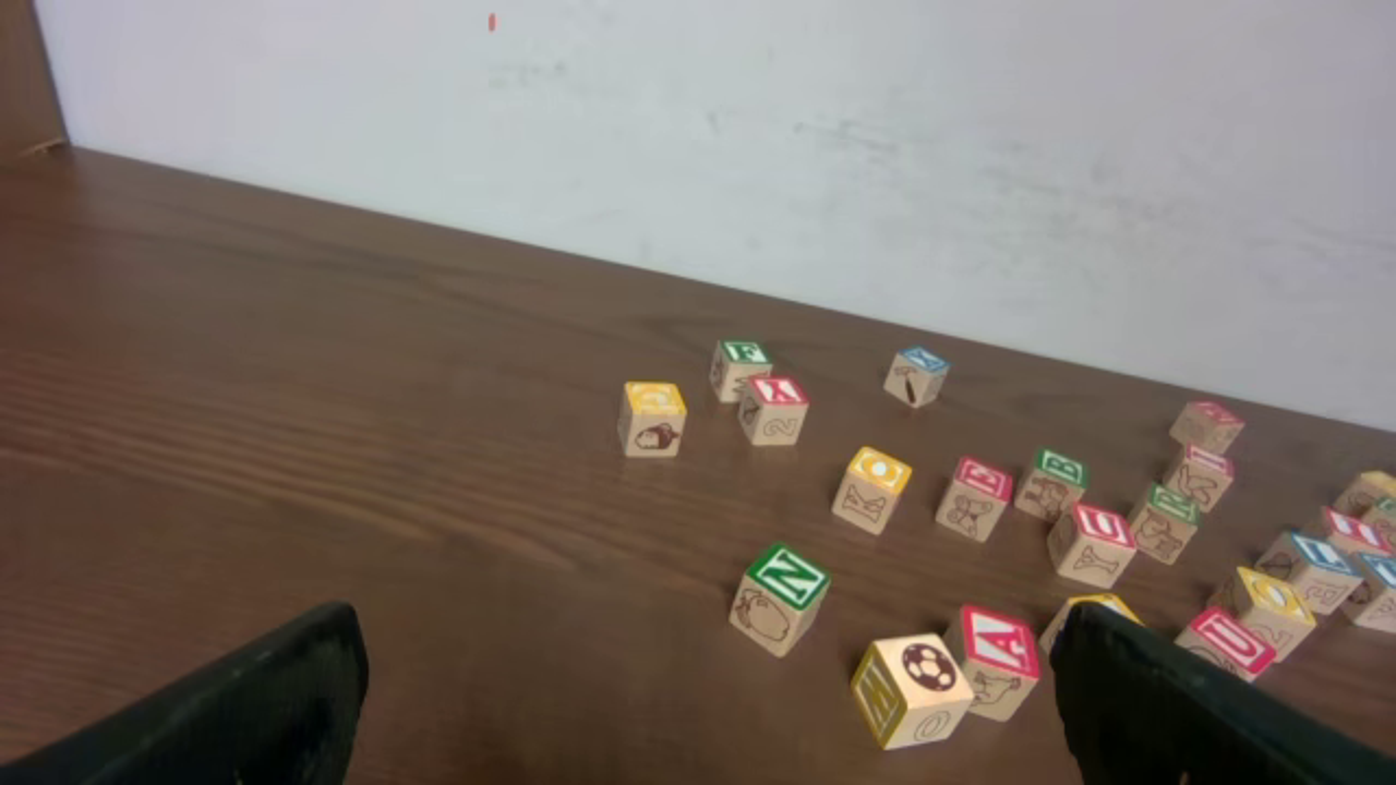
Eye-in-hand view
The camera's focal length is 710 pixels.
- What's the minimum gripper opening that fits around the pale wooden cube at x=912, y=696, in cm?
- 4.1 cm
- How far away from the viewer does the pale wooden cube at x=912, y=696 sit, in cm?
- 25.8 cm
